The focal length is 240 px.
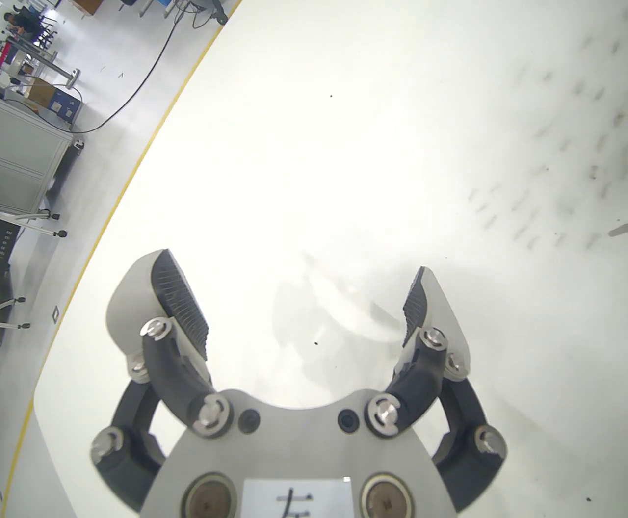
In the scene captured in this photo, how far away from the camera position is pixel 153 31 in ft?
6.714

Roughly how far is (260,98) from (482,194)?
22.3cm

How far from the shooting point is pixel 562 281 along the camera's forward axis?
0.125 meters

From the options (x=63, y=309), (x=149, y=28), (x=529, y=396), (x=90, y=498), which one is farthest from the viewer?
(x=149, y=28)

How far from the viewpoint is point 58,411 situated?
31.0 cm

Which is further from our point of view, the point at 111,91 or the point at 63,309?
the point at 111,91

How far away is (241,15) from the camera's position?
276mm

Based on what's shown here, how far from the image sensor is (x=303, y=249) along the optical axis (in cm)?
19.3

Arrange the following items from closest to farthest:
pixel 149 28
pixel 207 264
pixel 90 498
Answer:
1. pixel 207 264
2. pixel 90 498
3. pixel 149 28

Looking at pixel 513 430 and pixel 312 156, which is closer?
pixel 513 430

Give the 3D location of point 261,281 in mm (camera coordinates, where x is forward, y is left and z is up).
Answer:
(204, 38, -18)

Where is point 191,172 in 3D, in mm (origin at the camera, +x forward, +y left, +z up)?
(263, 130, 100)

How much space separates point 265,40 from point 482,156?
0.260 meters

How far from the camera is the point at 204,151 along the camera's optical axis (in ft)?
0.853

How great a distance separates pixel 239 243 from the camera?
0.220m

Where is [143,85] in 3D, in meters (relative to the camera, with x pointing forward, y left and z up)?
(1.904, 1.400, 1.515)

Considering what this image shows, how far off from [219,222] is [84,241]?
2447mm

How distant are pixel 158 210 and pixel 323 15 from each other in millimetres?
277

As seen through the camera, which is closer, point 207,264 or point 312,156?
point 312,156

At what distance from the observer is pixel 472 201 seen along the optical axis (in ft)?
0.489

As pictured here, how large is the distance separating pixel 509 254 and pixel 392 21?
22.0cm

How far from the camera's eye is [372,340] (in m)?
0.162

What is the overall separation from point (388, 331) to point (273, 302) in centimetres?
9.2
